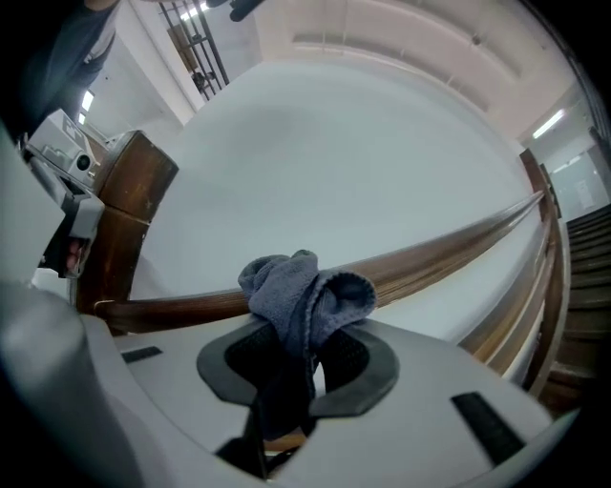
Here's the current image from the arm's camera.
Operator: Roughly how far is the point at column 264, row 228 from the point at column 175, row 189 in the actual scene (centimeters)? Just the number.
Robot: 26.1
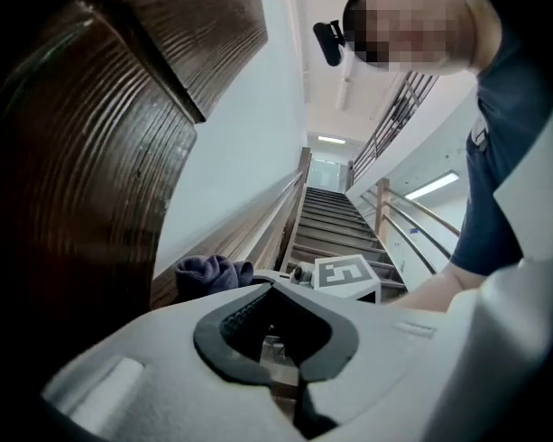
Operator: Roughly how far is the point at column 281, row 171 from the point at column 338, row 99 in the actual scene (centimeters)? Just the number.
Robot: 551.6
